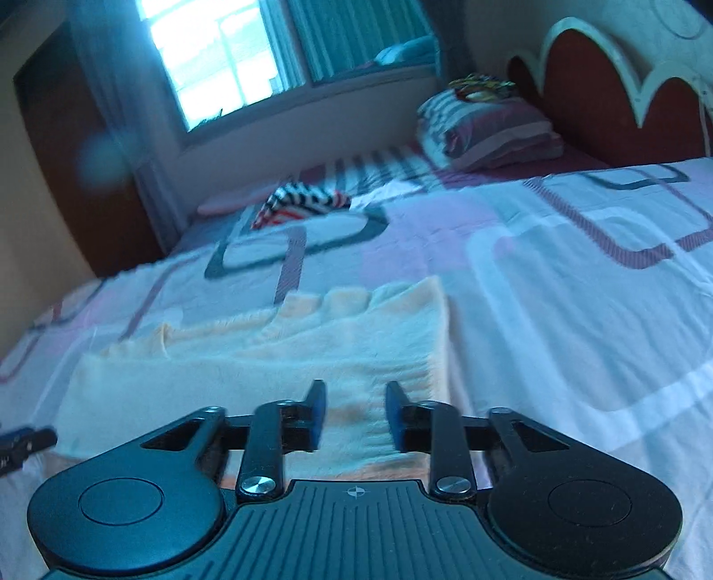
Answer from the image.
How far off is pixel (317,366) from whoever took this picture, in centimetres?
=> 23.0 cm
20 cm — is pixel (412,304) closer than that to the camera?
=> no
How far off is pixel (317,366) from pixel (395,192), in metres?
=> 0.936 m
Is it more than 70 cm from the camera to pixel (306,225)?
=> no
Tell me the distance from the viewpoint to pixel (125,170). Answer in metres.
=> 1.609 m
